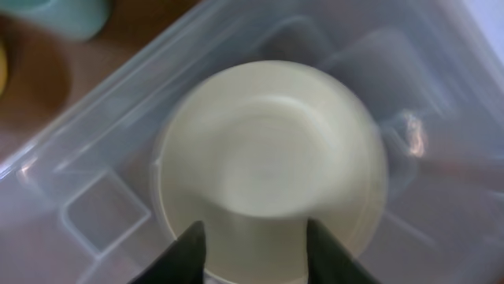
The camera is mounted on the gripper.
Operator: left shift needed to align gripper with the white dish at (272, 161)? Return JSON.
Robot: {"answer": false}
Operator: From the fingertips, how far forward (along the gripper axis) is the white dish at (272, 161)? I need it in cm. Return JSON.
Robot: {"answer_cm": 16.5}
